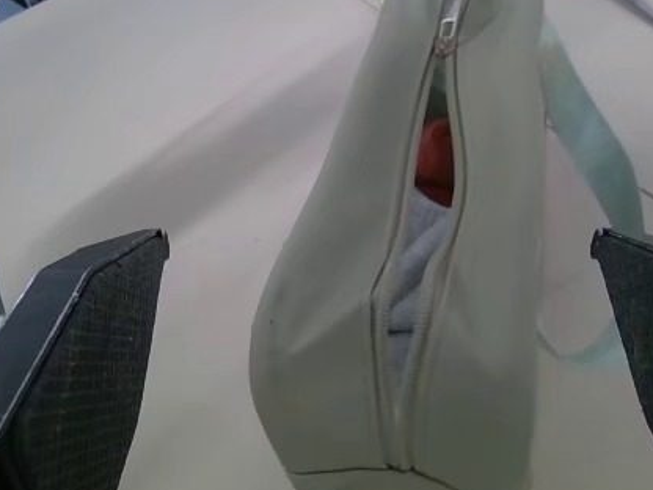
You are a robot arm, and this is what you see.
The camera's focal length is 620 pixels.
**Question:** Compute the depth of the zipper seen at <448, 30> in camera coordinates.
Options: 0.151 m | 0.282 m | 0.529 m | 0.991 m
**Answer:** 0.282 m

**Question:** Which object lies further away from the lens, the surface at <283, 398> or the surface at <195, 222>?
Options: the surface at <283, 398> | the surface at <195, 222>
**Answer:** the surface at <195, 222>

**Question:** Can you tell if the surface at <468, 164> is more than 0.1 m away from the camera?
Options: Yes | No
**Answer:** Yes

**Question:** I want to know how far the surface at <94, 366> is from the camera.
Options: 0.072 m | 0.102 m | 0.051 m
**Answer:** 0.072 m

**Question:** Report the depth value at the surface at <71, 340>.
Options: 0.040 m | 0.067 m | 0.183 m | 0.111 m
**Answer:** 0.067 m

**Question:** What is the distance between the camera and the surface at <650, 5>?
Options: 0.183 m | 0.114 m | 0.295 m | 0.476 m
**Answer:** 0.476 m

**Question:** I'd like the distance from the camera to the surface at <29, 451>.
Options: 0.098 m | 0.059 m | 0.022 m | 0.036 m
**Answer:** 0.059 m

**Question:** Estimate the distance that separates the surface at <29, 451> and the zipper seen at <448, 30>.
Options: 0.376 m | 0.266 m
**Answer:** 0.266 m

